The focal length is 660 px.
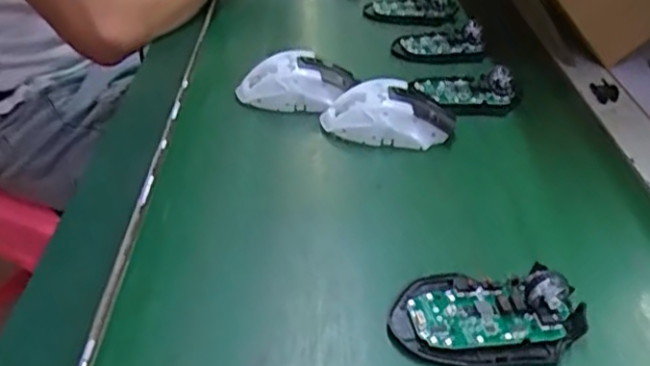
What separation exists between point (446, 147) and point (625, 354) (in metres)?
0.235

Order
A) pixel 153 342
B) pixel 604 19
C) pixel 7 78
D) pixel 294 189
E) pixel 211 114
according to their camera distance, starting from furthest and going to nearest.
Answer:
1. pixel 7 78
2. pixel 604 19
3. pixel 211 114
4. pixel 294 189
5. pixel 153 342

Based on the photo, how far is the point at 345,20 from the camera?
0.851 m

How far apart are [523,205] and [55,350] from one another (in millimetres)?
336

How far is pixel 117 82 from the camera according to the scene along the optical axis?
791mm

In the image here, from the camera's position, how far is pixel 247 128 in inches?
23.05

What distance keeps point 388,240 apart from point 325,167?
0.107 metres

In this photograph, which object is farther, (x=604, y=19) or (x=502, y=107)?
(x=604, y=19)

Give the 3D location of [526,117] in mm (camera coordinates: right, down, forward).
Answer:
(187, -61, 614)

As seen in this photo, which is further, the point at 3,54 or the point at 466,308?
the point at 3,54

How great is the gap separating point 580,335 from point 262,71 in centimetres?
35.3

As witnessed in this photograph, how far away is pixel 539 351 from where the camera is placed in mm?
380

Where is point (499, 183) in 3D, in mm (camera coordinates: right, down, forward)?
(138, 0, 522)

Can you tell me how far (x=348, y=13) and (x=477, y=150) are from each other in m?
0.371

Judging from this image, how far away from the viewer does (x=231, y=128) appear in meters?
0.576

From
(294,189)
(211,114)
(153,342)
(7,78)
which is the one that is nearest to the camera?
(153,342)

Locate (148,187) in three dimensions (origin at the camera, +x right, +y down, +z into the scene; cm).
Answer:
(-13.2, 0.3, 49.5)

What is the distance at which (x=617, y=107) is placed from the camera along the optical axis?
64.9 centimetres

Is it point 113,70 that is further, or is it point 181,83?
point 113,70

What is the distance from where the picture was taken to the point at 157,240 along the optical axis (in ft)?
1.486

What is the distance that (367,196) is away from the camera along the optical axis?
0.516 metres

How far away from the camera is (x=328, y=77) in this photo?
609 millimetres

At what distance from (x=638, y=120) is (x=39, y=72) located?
0.715m
